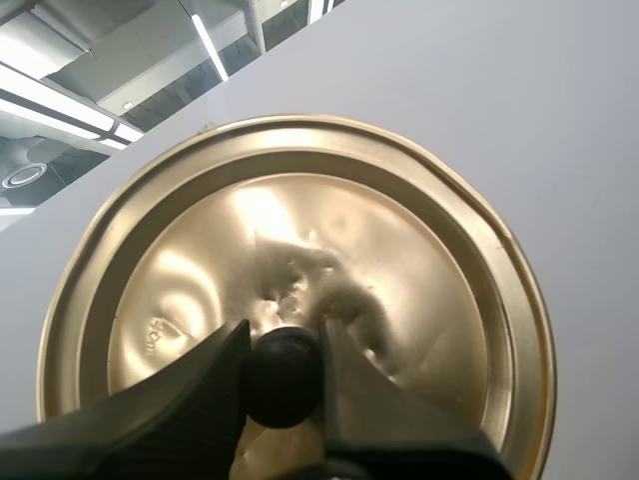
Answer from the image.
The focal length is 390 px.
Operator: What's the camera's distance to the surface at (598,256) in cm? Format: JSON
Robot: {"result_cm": 36.0}
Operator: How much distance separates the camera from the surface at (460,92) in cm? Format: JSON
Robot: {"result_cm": 38.9}
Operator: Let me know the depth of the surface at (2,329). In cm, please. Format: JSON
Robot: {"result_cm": 35.2}
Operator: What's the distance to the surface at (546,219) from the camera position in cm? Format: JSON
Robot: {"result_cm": 36.3}
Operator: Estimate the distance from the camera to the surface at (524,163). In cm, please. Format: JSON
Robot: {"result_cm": 37.2}
